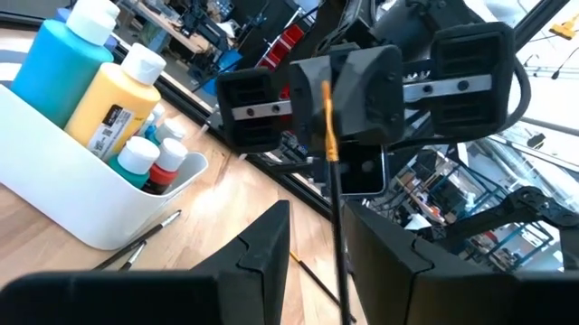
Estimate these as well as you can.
Measured in real life, the narrower of the cap at (143, 64) and the yellow bottle at (121, 97) is the cap.
to get centred horizontally in the frame, the blue bottle at (69, 53) needs to go right.
In the camera's frame, moving the cap at (143, 64) to where the yellow bottle at (121, 97) is takes 16 millimeters to the left, 27 millimeters down and 3 millimeters back.
